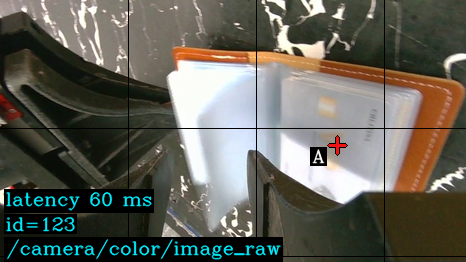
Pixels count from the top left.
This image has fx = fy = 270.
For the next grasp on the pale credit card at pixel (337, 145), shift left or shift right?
Right
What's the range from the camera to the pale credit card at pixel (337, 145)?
Roughly 5.5 inches
